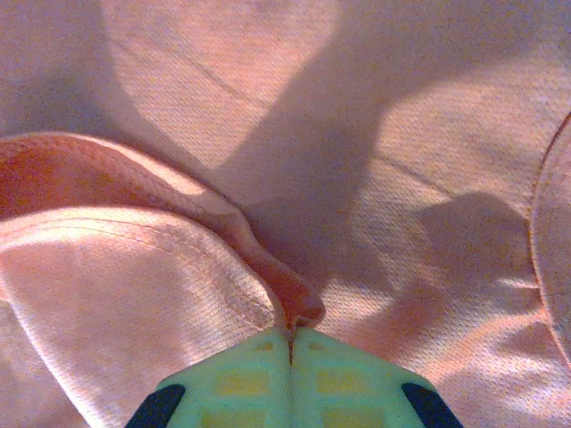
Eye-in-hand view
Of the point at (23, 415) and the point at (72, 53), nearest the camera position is the point at (72, 53).
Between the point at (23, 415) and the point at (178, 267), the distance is 0.106 meters.
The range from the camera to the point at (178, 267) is 0.118 meters.
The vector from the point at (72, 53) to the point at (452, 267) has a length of 0.150 meters.
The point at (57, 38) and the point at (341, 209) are 0.120 meters apart.
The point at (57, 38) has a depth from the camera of 0.127 meters.
